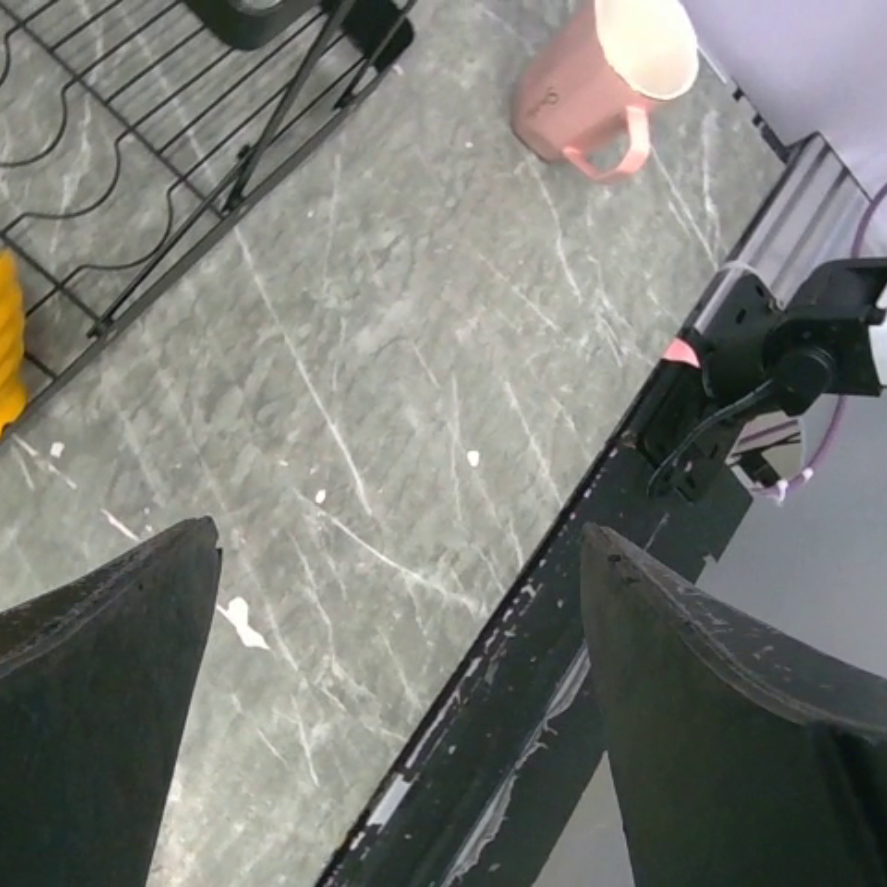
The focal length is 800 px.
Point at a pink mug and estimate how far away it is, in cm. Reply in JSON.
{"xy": [612, 69], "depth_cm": 46.7}
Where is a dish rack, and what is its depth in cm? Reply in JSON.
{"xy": [30, 102], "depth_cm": 40.9}
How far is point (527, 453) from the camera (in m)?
0.535
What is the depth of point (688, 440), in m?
0.584
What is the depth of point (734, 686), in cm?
7.6
